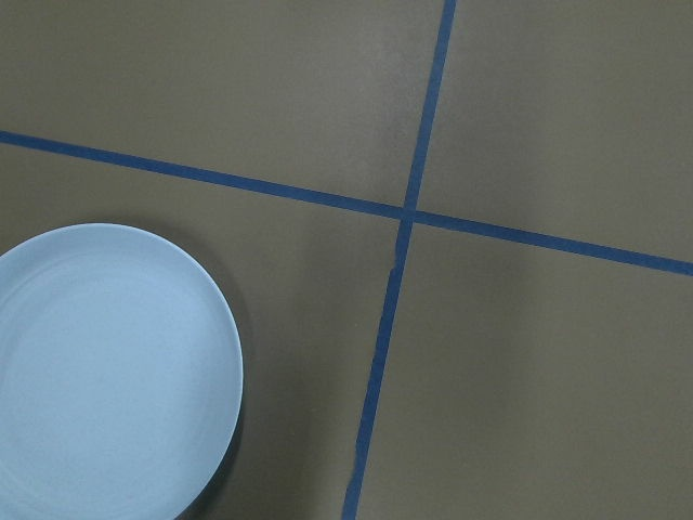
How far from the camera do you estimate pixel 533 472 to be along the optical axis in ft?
1.188

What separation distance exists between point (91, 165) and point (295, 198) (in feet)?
0.569

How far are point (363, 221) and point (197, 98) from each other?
7.03 inches

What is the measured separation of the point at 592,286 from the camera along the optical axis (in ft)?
1.274

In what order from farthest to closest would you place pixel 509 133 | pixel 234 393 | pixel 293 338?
1. pixel 509 133
2. pixel 293 338
3. pixel 234 393

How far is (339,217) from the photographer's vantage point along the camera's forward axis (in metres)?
0.404

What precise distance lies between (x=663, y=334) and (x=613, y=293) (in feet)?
0.154

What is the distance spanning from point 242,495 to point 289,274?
16.6 cm

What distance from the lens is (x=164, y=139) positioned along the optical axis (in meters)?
0.420

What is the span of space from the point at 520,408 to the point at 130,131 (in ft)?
1.259

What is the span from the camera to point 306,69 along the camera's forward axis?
431 mm

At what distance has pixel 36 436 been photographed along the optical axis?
14.63 inches

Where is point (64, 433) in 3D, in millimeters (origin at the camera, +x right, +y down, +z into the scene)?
(-211, 131, 372)

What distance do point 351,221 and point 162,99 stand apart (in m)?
0.195

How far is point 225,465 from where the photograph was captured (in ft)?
1.208

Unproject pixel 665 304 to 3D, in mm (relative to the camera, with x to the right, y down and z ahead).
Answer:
(244, 36, 385)

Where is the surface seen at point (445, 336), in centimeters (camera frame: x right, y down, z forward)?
(7.5, 6.0, 38.3)

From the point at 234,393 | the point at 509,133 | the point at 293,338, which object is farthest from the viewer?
the point at 509,133

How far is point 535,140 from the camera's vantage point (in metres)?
0.413

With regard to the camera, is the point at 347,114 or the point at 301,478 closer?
the point at 301,478

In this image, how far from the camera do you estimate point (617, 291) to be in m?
0.387

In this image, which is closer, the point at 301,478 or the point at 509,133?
the point at 301,478
